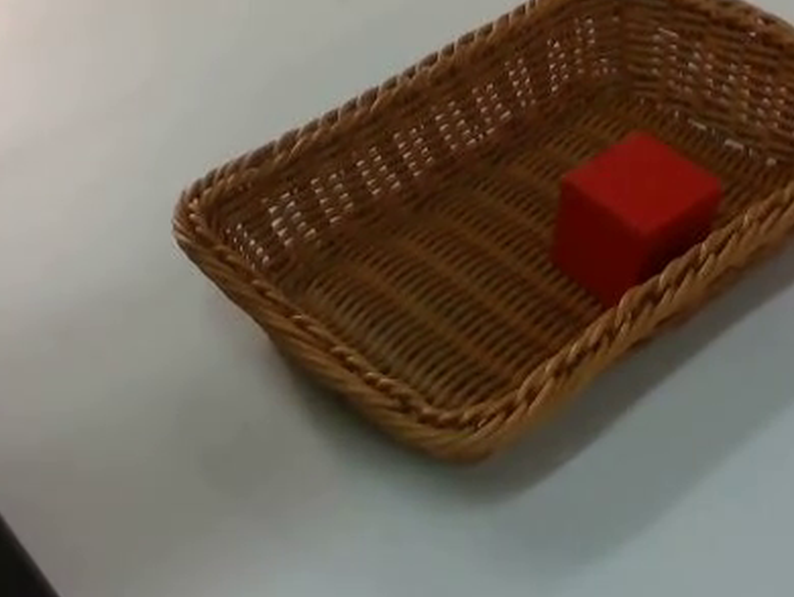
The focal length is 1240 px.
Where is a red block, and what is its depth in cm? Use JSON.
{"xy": [636, 206], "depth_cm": 51.0}
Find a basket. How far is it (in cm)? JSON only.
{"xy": [383, 237], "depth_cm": 59.1}
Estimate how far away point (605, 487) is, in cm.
49.6
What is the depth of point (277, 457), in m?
0.517
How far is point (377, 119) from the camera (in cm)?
57.8
